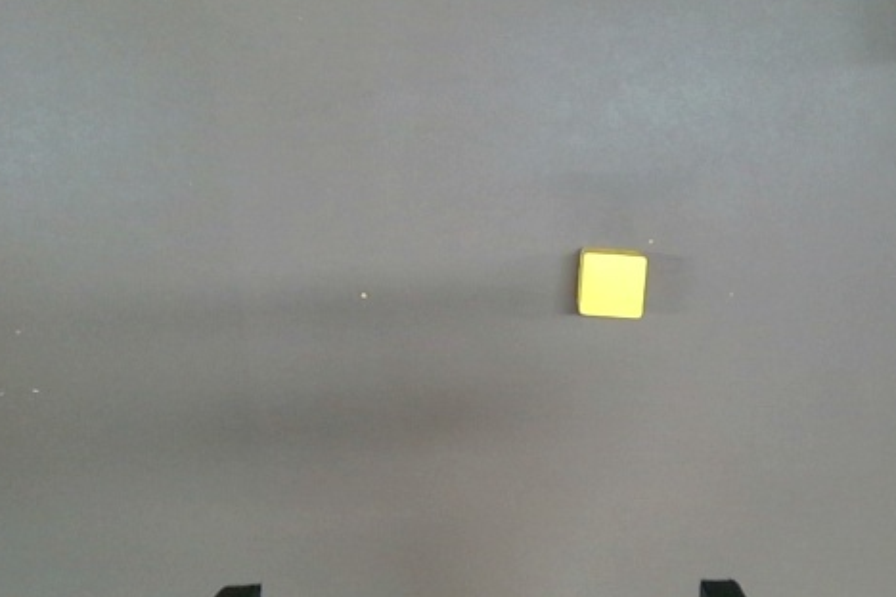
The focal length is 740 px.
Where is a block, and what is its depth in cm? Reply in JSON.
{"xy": [611, 284], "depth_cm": 58.8}
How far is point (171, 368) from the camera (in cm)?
65.3
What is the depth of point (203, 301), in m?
0.640
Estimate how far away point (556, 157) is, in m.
0.606
